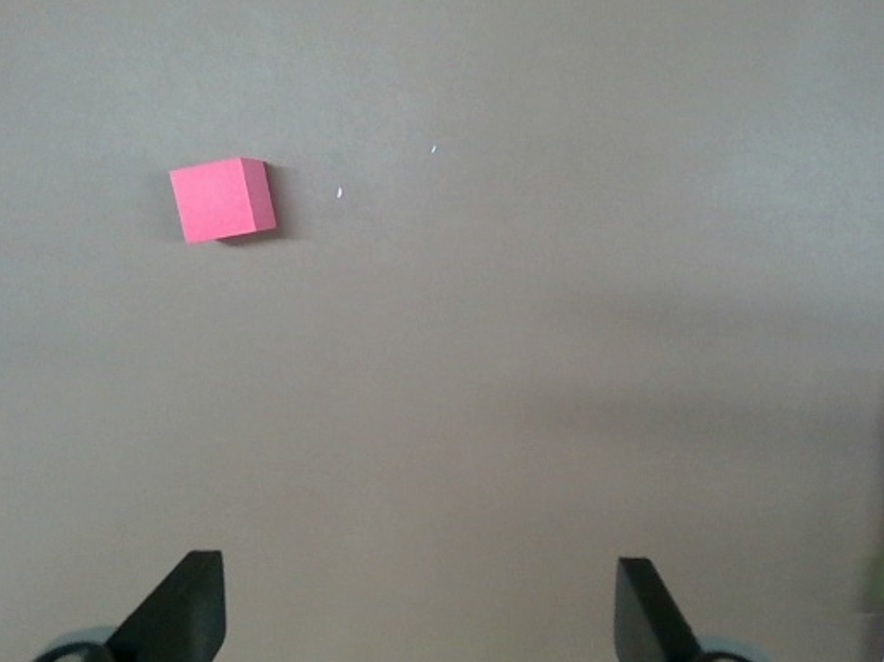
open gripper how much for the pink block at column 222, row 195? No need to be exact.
7 cm wide.
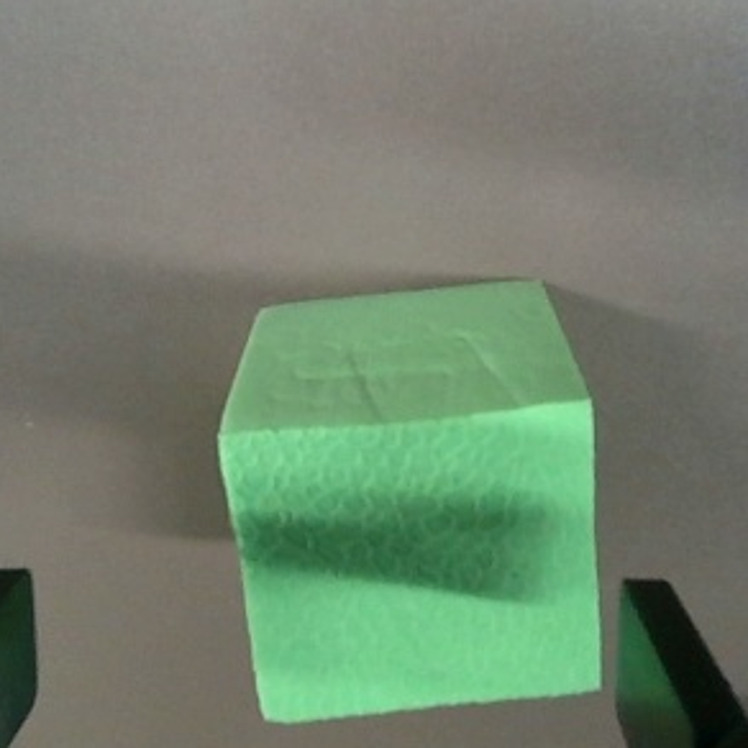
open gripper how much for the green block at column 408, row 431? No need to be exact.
6 cm wide.
